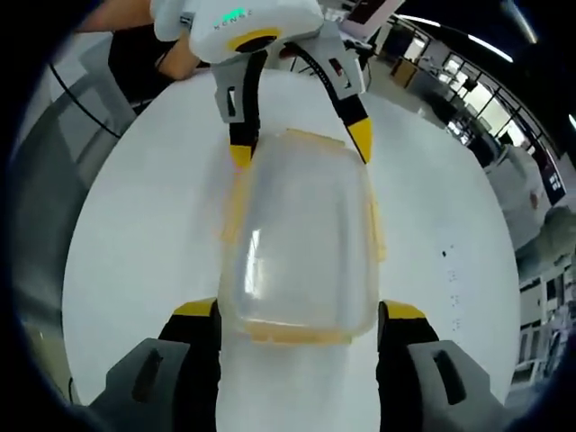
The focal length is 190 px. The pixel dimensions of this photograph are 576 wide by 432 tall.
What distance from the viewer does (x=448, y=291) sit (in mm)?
215

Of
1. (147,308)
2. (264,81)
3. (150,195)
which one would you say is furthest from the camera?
(264,81)

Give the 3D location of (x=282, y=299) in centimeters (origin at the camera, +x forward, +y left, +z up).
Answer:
(13.9, 1.0, -6.2)

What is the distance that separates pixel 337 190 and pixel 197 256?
0.522 feet

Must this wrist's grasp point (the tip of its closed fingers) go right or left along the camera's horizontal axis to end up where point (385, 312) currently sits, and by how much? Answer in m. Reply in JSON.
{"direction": "right", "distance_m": 0.042}

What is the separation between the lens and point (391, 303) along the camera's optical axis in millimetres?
101

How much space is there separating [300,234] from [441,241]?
10.37 inches

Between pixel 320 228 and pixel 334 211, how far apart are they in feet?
0.076

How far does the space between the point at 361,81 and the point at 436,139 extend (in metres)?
0.552

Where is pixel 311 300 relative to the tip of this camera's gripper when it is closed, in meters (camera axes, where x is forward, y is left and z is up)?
(0.014, -0.002, -0.009)

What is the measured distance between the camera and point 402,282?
8.21 inches

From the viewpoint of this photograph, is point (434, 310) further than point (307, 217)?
Yes

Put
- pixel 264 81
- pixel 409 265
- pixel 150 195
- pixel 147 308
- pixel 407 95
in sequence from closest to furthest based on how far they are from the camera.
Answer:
1. pixel 147 308
2. pixel 150 195
3. pixel 409 265
4. pixel 264 81
5. pixel 407 95

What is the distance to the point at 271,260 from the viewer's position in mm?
154

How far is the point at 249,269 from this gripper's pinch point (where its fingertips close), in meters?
0.054

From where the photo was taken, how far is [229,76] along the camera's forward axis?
4.37 inches

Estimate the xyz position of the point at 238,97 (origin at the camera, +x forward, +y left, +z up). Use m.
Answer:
(0.126, 0.046, 0.098)

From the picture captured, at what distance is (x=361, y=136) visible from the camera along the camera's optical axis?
142mm

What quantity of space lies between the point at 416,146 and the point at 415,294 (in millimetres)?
359

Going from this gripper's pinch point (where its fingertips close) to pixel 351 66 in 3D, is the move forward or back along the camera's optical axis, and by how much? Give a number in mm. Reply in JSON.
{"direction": "back", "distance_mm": 28}

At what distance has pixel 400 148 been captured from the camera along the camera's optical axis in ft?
1.145

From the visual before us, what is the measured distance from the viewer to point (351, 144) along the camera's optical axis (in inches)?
12.11

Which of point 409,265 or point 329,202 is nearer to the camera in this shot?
point 329,202

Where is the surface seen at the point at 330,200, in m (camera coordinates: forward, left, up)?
(0.185, -0.035, 0.019)

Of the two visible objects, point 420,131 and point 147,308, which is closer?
point 147,308

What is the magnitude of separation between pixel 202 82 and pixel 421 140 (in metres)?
0.588

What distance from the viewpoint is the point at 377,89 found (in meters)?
2.636
